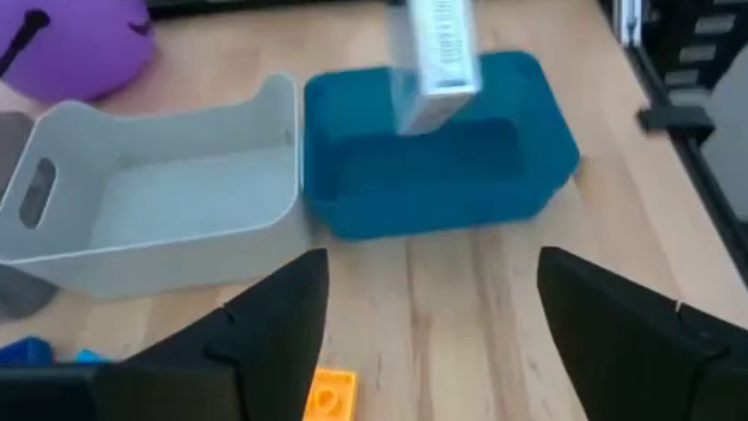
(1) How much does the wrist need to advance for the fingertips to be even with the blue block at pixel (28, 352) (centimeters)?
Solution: 14.3
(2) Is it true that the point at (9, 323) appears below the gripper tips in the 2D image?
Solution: yes
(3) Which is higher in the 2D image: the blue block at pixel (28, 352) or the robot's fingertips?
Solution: the robot's fingertips
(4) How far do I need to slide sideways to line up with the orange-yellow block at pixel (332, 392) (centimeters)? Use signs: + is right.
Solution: -4.4
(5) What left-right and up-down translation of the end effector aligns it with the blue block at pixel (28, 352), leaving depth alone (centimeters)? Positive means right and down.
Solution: -24.6, 15.0
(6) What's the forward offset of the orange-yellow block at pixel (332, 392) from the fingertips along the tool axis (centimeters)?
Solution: 11.6
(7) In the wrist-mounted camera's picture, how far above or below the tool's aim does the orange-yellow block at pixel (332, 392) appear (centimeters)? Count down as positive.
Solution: 15.5
